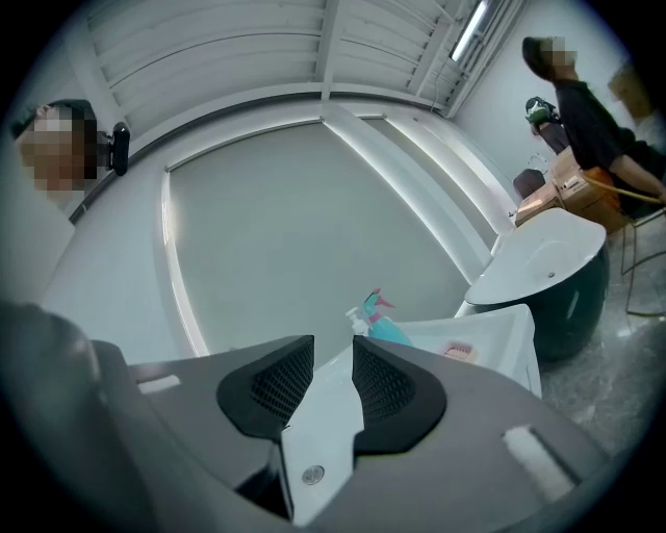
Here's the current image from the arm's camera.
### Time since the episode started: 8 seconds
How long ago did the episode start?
The episode started 8 seconds ago.

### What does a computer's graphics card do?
It processes and produces the images that are shown on the screen.

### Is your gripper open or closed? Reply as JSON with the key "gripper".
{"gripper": "open"}

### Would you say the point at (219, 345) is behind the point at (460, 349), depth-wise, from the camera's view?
Yep.

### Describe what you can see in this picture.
Black gripper jaws point toward a white basin with a blue-green spray bottle and a small pink item, with a dark-sided tub, cardboard boxes and several people around the room.

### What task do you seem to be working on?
It looks like a task at a white basin, possibly cleaning it, though that isn't certain.

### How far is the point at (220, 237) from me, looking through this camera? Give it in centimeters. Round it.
73cm.

